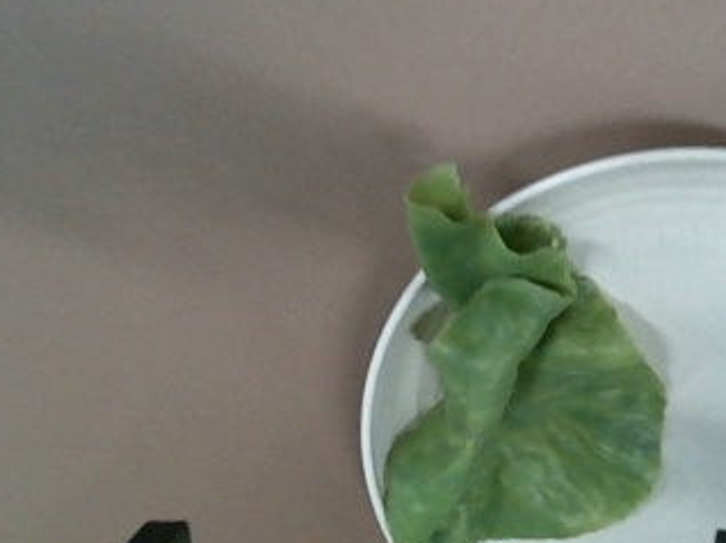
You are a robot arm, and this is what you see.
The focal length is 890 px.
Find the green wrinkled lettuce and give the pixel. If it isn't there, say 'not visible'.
[526, 400]
